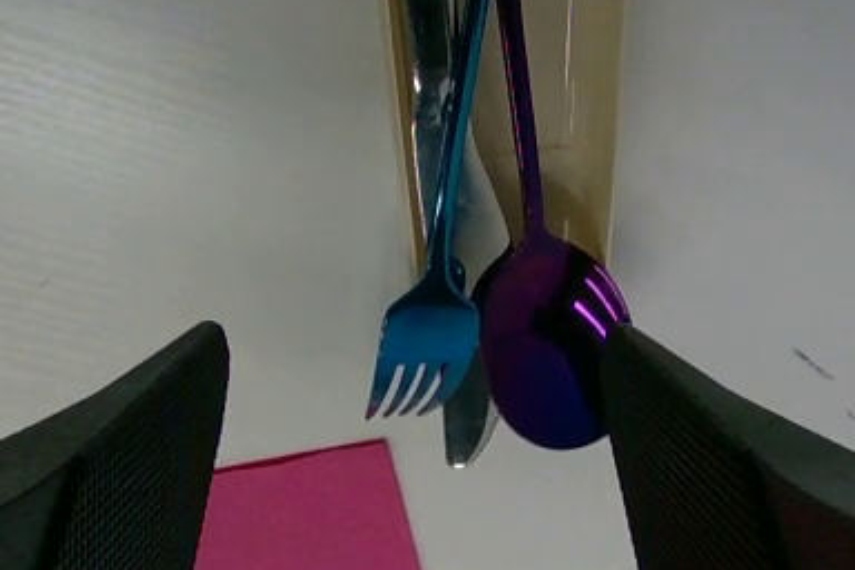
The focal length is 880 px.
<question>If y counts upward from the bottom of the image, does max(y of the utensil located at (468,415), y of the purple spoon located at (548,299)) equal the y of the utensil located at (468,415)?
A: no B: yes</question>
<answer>A</answer>
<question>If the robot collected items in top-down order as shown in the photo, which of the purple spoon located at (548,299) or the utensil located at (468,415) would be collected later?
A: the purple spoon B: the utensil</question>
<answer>B</answer>
